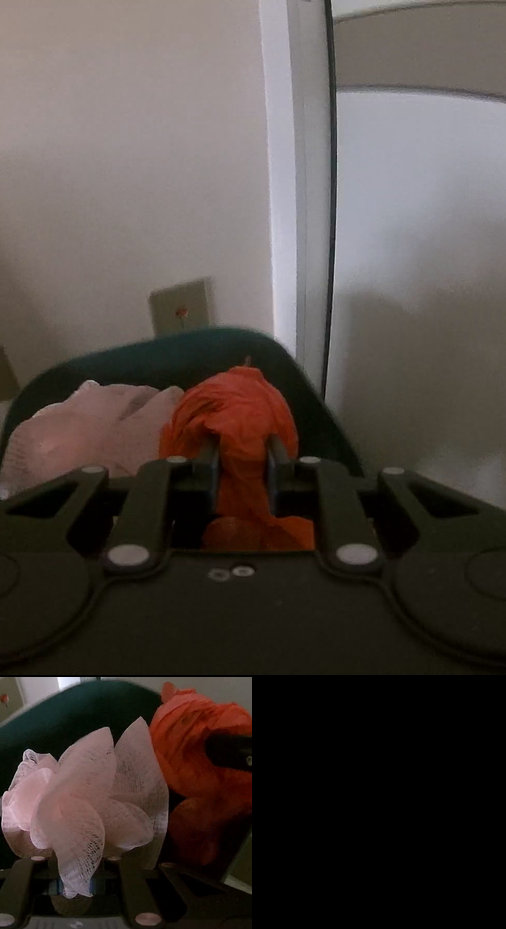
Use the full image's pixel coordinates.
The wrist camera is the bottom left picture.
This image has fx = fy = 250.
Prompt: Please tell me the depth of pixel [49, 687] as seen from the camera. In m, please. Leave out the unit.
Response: 0.436

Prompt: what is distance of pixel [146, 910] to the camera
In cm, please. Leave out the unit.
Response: 6.8

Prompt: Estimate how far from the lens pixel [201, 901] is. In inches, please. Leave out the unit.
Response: 2.8

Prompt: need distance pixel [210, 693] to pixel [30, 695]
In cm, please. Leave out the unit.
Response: 32.2

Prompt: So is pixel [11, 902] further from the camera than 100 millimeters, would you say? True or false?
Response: False

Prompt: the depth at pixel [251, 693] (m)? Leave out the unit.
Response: 0.336

